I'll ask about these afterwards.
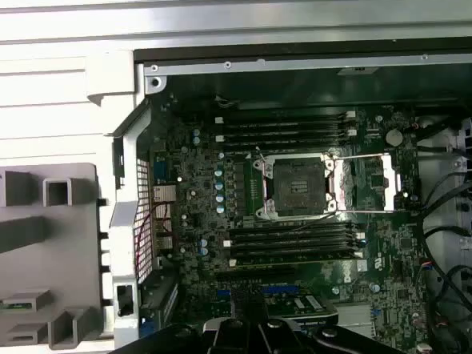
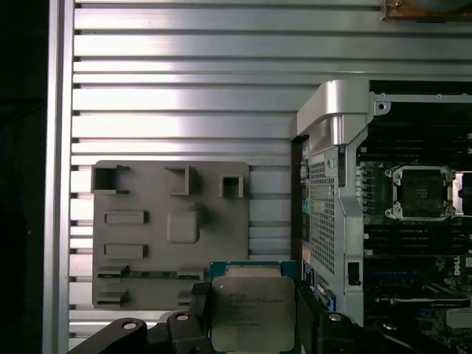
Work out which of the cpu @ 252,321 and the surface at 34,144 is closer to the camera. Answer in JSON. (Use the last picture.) {"value": "cpu @ 252,321"}
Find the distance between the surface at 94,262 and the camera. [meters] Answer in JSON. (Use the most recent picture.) {"value_m": 0.410}
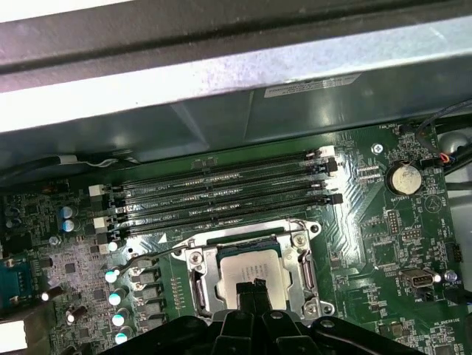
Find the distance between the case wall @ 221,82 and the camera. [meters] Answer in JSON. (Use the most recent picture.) {"value_m": 0.051}
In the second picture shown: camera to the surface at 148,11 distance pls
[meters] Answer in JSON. {"value_m": 0.429}
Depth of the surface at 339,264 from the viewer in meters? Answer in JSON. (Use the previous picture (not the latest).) {"value_m": 0.261}
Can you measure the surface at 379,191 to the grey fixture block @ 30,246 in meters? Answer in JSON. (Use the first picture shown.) {"value_m": 0.413}
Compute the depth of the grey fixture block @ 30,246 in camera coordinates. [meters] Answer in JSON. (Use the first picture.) {"value_m": 0.364}
